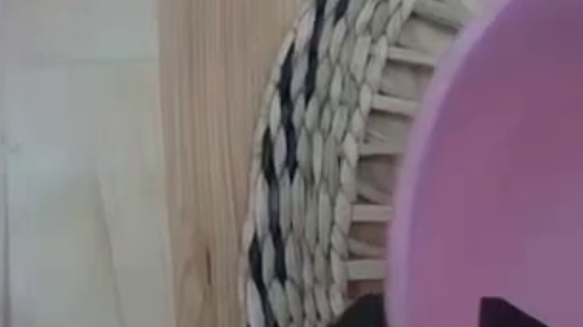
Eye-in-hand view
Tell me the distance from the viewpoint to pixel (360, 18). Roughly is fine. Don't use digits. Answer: nineteen centimetres
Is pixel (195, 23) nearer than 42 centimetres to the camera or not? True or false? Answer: true
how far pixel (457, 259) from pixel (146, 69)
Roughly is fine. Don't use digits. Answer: eleven centimetres
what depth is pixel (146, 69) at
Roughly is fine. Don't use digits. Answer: nineteen centimetres
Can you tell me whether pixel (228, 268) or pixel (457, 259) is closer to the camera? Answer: pixel (457, 259)
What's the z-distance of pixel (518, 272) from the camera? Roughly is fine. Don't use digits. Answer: fourteen centimetres
